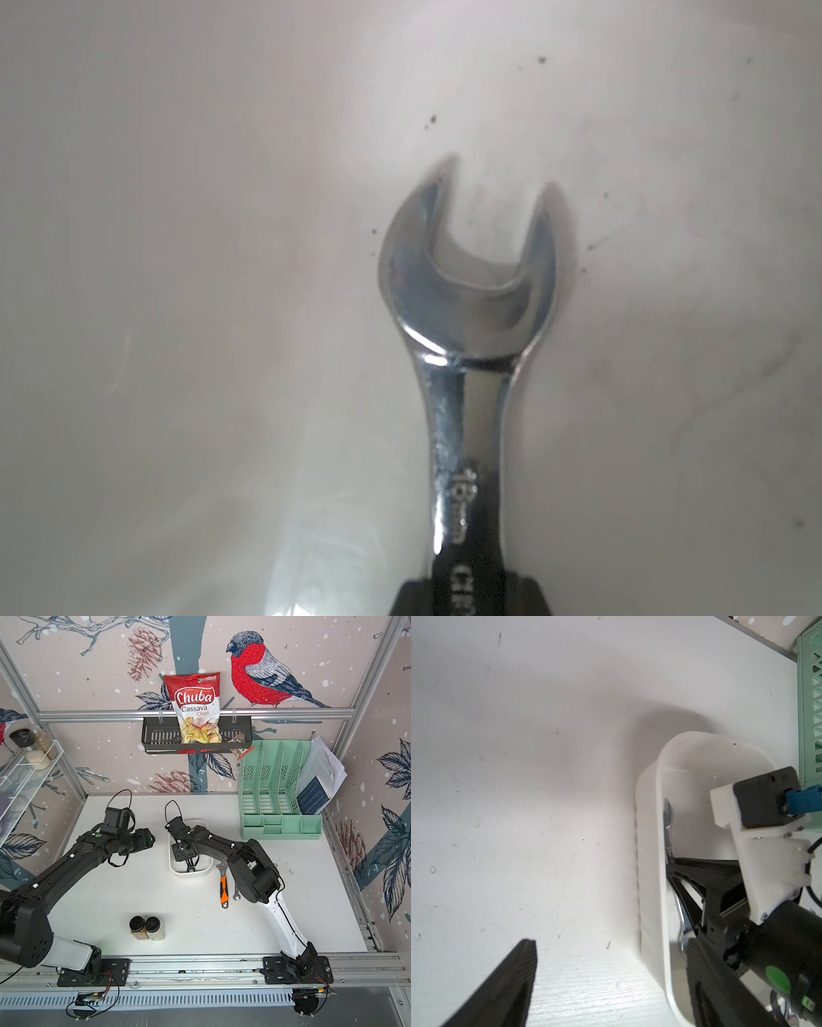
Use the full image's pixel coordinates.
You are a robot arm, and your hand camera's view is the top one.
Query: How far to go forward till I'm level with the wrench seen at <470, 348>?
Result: 1.8 centimeters.
